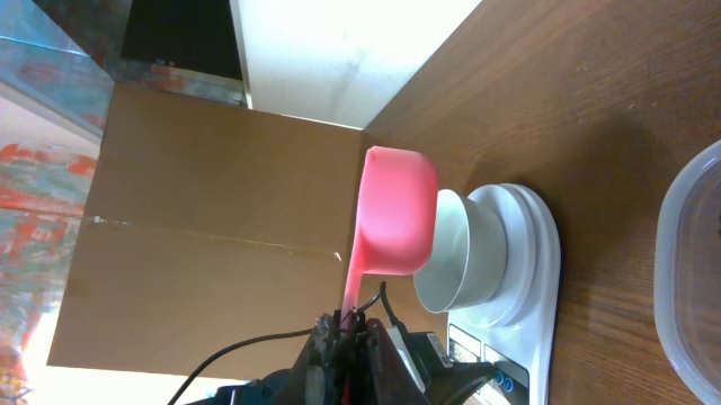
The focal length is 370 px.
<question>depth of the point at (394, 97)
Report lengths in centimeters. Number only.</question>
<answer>90.3</answer>
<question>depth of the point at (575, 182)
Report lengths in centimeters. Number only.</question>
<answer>31.4</answer>
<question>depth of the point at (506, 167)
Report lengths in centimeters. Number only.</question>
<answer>41.3</answer>
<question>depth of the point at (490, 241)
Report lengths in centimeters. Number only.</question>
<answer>31.2</answer>
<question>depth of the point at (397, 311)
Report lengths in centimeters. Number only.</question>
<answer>66.5</answer>
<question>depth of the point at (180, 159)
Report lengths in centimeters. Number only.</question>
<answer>109.2</answer>
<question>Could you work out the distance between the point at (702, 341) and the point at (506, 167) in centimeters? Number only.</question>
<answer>27.8</answer>
